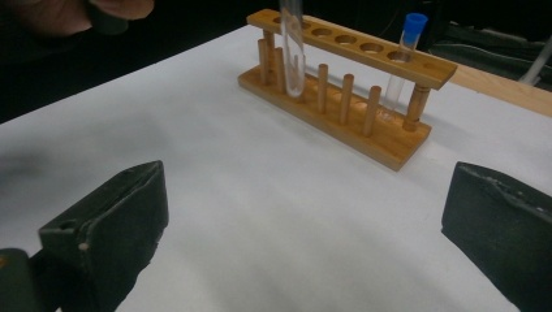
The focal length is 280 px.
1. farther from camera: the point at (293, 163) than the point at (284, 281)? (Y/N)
Y
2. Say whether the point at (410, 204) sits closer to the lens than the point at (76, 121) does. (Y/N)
Y
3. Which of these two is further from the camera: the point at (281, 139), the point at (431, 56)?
the point at (281, 139)
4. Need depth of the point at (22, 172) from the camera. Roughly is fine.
approximately 30cm
